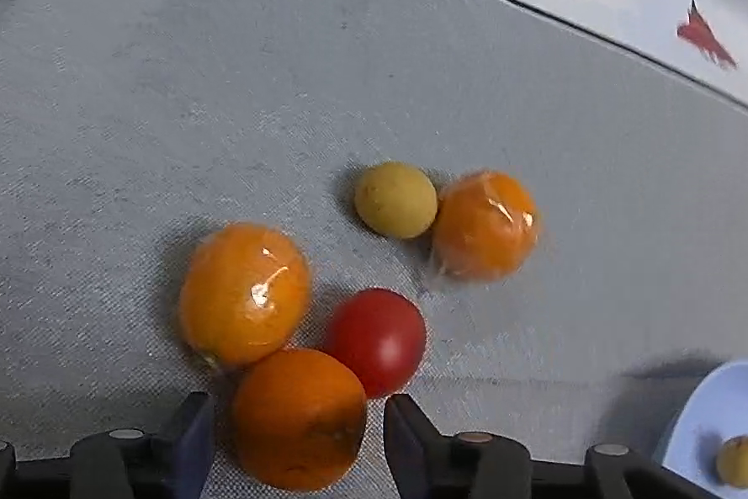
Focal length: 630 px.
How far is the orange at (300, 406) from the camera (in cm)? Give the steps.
Actual size ~ 3.7 cm
Endpoints: (280, 488), (315, 350)
Size in pixels = sqrt((315 - 280)**2 + (488 - 350)**2) = 142 px
Depth = focal length * actual size / size in pixels = 630 * 3.7 / 142 = 16.4 cm
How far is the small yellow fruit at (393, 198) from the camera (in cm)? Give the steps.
Actual size ~ 2.9 cm
Endpoints: (355, 186), (436, 213)
Size in pixels = sqrt((436 - 355)**2 + (213 - 186)**2) = 85 px
Depth = focal length * actual size / size in pixels = 630 * 2.9 / 85 = 21.5 cm
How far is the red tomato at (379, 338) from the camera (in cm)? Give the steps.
Actual size ~ 3.0 cm
Endpoints: (345, 302), (413, 374)
Size in pixels = sqrt((413 - 345)**2 + (374 - 302)**2) = 99 px
Depth = focal length * actual size / size in pixels = 630 * 3.0 / 99 = 19.1 cm
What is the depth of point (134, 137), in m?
0.202
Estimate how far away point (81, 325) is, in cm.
17.2
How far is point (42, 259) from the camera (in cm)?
17.4
